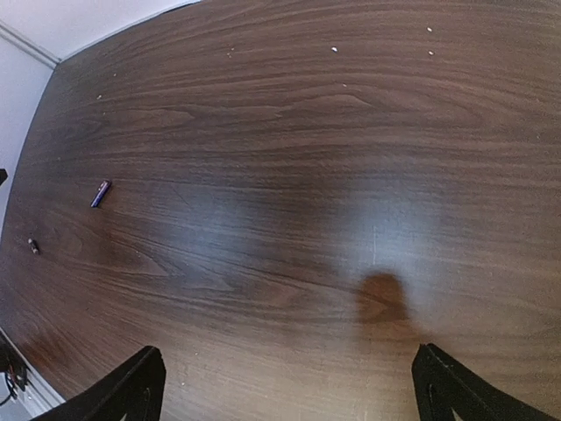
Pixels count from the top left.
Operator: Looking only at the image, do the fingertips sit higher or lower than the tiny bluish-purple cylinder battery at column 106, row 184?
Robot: lower
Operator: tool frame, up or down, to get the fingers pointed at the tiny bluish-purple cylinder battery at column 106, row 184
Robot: down
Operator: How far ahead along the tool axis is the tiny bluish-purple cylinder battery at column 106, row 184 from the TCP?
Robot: 28.0 centimeters
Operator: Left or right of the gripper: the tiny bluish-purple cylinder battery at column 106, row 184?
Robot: left
